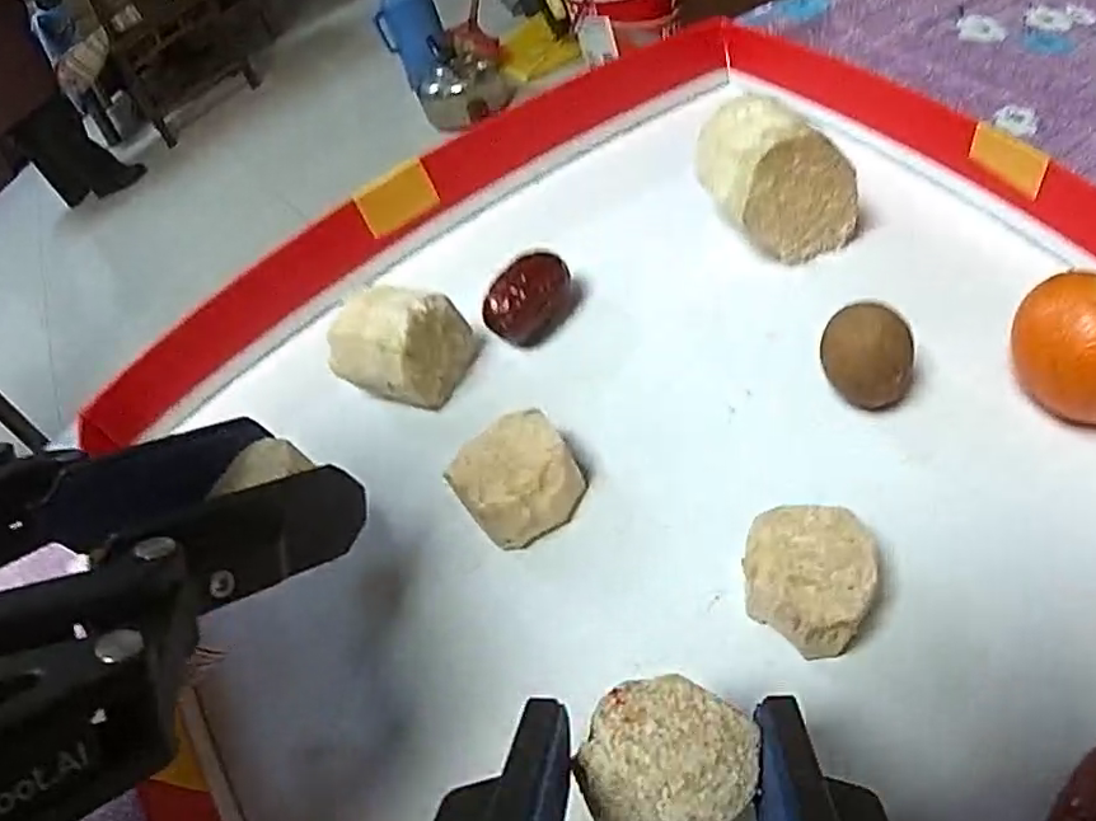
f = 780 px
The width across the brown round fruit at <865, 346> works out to 2.0 centimetres.
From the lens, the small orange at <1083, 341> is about 14.2 centimetres away.
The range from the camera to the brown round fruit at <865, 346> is 15.7 centimetres.
